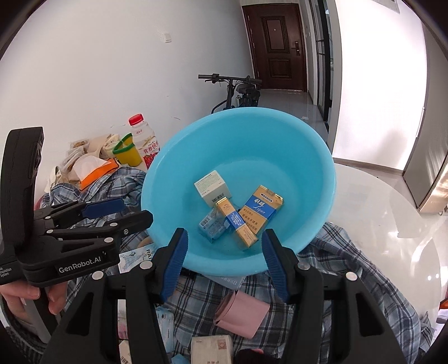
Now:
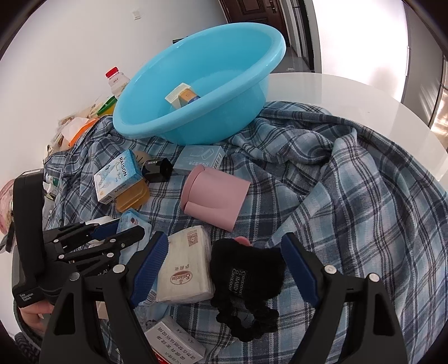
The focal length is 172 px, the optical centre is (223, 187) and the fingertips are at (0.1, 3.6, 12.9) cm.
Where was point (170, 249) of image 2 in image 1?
[201, 347]
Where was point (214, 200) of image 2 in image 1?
[241, 320]
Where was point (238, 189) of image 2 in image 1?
[260, 312]
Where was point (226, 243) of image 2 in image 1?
[246, 353]
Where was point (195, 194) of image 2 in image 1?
[227, 317]
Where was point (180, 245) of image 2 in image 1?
[211, 347]
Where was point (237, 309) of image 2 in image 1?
out of view
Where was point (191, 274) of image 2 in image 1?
out of view
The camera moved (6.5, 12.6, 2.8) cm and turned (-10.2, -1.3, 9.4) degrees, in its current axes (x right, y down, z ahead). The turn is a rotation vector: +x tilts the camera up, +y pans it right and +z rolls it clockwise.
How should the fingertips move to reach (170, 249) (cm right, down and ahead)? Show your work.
In image 1: (201, 347)
Lens distortion: too large to triangulate
Estimated depth ≈ 17.2 cm
Right of the camera ≈ -5.7 cm
Down from the camera ≈ 6.6 cm
From the fingertips = (right, down, depth) − fingertips = (-5.7, 6.6, 17.2) − (0.1, 3.6, 12.9) = (-5.8, 3.0, 4.3) cm
Between the fingers? no
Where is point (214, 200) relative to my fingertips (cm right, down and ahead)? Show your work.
In image 1: (241, 320)
Lens distortion: too large to triangulate
Estimated depth ≈ 18.4 cm
Right of the camera = (x − centre x) × depth / focal length = (214 − 223) × 18.4 / 172 = -1.0 cm
Down from the camera = (y − centre y) × depth / focal length = (200 − 187) × 18.4 / 172 = 1.4 cm
From the fingertips = (right, down, depth) − fingertips = (-1.0, 1.4, 18.4) − (0.1, 3.6, 12.9) = (-1.1, -2.2, 5.5) cm
Between the fingers? no
